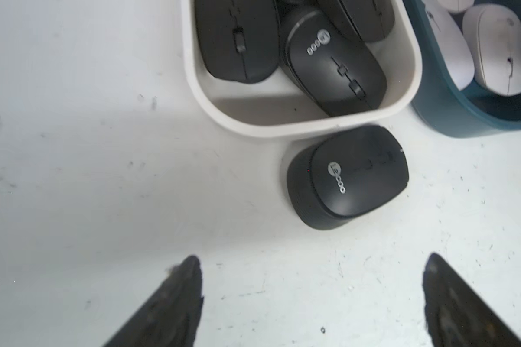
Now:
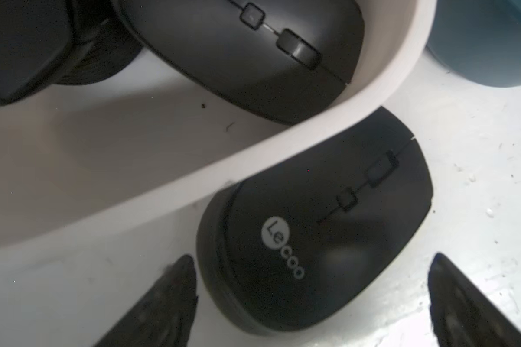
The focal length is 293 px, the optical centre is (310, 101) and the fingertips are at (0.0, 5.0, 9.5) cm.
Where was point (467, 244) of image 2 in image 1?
[423, 218]
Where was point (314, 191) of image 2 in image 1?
[353, 156]
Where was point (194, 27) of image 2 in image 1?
[317, 69]
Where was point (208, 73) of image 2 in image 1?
[316, 91]
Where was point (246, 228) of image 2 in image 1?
[321, 162]
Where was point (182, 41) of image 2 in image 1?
[310, 74]
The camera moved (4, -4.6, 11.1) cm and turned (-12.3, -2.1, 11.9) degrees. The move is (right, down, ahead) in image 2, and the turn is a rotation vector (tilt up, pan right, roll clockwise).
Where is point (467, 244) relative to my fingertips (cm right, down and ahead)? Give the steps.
Match in image 1: (423, 218)
Lens distortion: small
With the camera's turn undone = (423, 218) rotated by (12.3, 2.1, -11.9) degrees = (444, 126)
Parallax in y = 126 - 244 = -118 px
Pixels from centre = 126 - 101 = 25 px
Depth = (focal length × move down - pixels from centre × move ahead) / parallax = (293 × (-4.6) - 25 × 11.1) / (-118) = (-1347.8 - 277.5) / (-118) = -1625.3 / (-118) = 13.8 cm
Right of the camera ≈ 7.4 cm
Down from the camera ≈ 6.3 cm
From the fingertips = (right, down, depth) - fingertips = (7.4, 6.3, 13.8) - (0.0, 5.0, 9.5) = (7.4, 1.3, 4.3) cm
Between the fingers? no
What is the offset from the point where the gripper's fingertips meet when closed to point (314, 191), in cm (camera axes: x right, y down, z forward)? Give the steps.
Match in image 1: (353, 156)
Lens distortion: small
With the camera's turn undone = (353, 156) rotated by (12.3, 2.1, -11.9) degrees = (367, 82)
Parallax in y = 82 - 191 = -109 px
Pixels from centre = 82 - 101 = -19 px
Depth = (focal length × move down - pixels from centre × move ahead) / parallax = (293 × (-4.6) - (-19) × 11.1) / (-109) = (-1347.8 - (-210.9)) / (-109) = -1136.9 / (-109) = 10.4 cm
Right of the camera ≈ 0.2 cm
Down from the camera ≈ 3.0 cm
From the fingertips = (right, down, depth) - fingertips = (0.2, 3.0, 10.4) - (0.0, 5.0, 9.5) = (0.2, -2.0, 0.9) cm
Between the fingers? no
